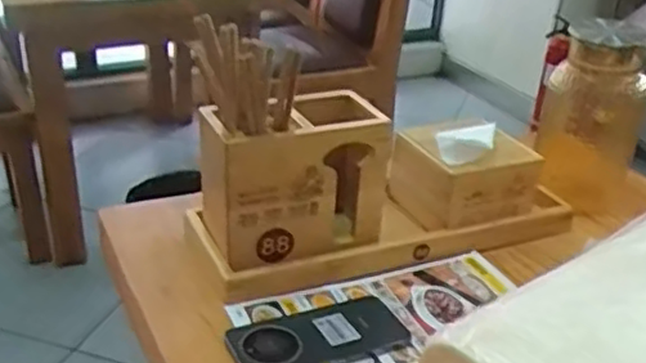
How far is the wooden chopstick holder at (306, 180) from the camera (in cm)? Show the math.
Edges: (200, 171), (387, 171)
Physical size ≈ 18.5 cm
Size in pixels = 387 - 200 = 187 px
Focal length ≈ 750 px
Distance = focal length · physical size / size in pixels = 750 · 18.5 / 187 = 74.2 cm
